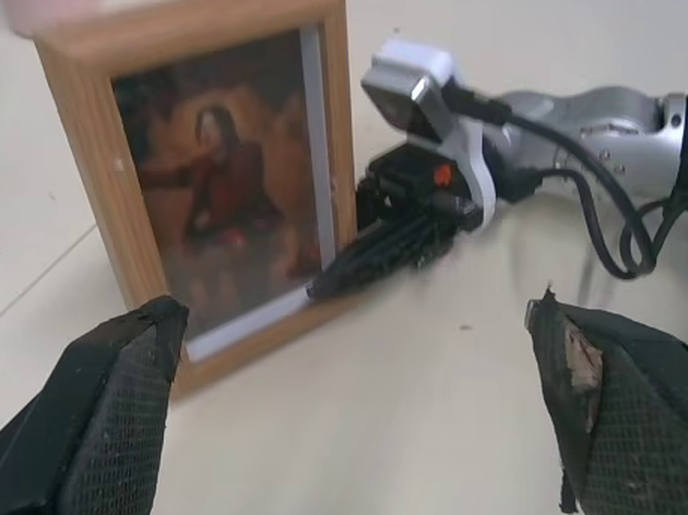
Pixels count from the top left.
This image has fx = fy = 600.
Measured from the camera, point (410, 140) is 12.3 in away.
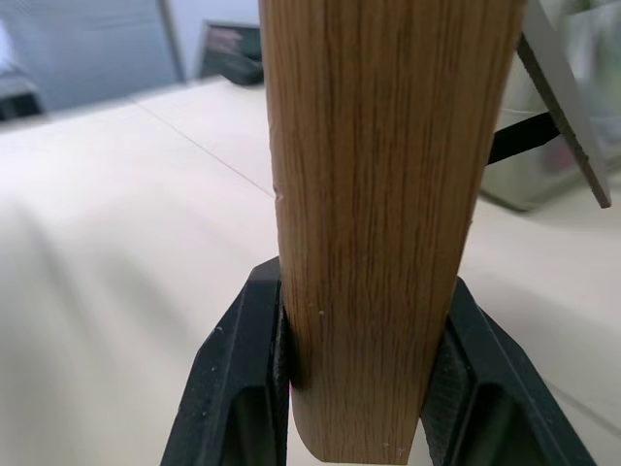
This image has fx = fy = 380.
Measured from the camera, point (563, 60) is 2.8 in away.
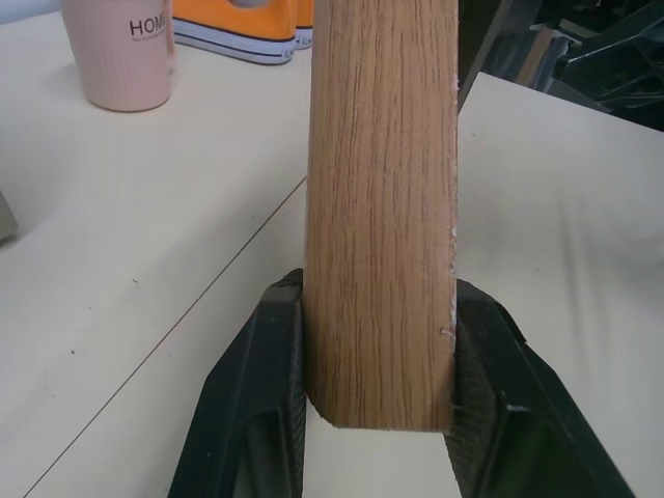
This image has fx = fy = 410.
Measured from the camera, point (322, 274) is 3.1 in away.
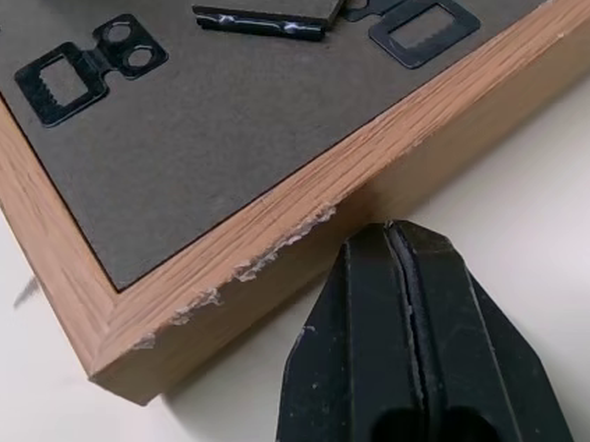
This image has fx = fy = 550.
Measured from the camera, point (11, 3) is 5.3 in away.
